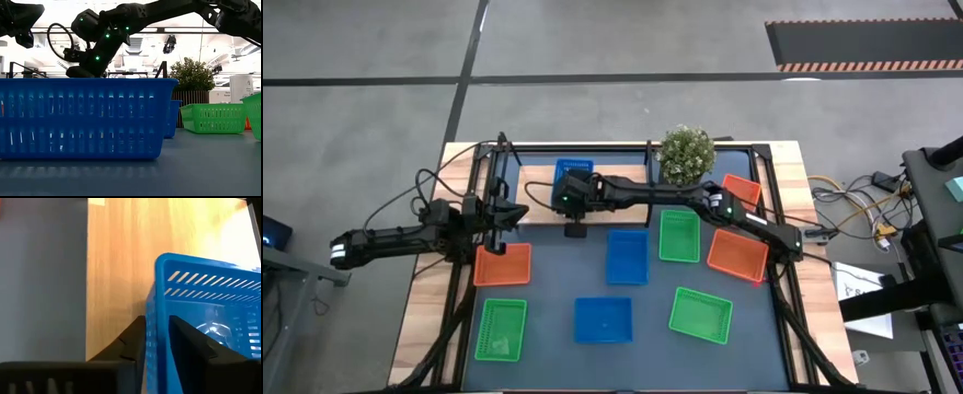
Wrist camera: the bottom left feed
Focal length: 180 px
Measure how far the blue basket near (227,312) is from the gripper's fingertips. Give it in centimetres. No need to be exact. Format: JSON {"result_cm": 10}
